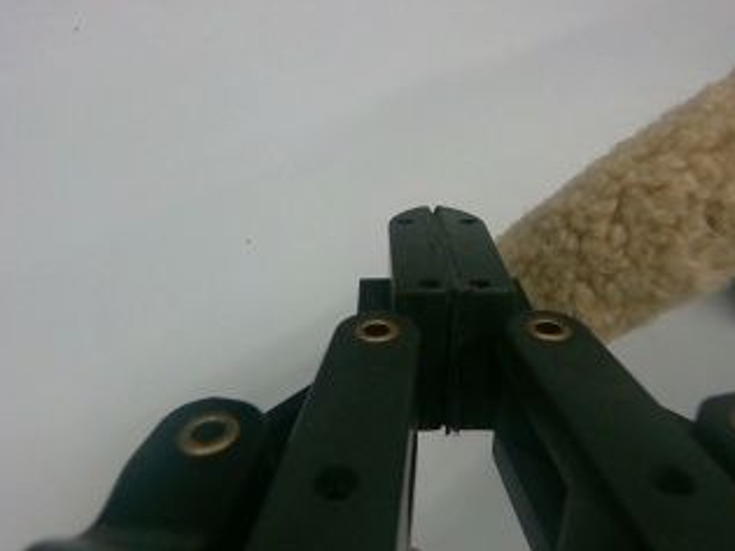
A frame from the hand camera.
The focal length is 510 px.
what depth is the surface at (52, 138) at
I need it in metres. roughly 0.224 m
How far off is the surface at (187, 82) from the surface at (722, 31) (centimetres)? roughly 34.6 cm
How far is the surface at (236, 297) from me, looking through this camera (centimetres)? roughly 18.4 cm
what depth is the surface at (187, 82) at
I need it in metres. roughly 0.252 m
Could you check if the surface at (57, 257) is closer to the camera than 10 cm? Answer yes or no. no
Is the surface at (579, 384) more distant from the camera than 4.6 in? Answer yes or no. no
